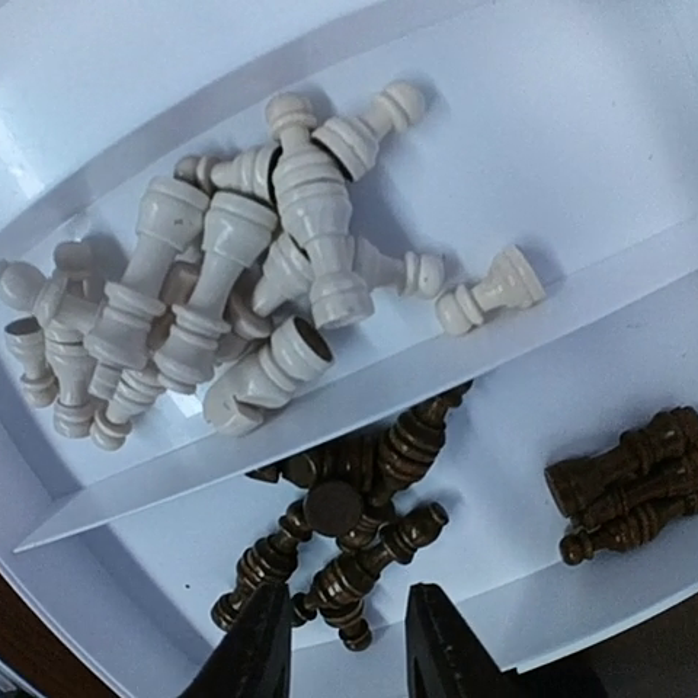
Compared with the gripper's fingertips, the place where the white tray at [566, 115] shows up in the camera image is higher.
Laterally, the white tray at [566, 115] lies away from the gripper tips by 5.8cm right.
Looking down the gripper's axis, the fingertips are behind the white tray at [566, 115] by 6.5cm.
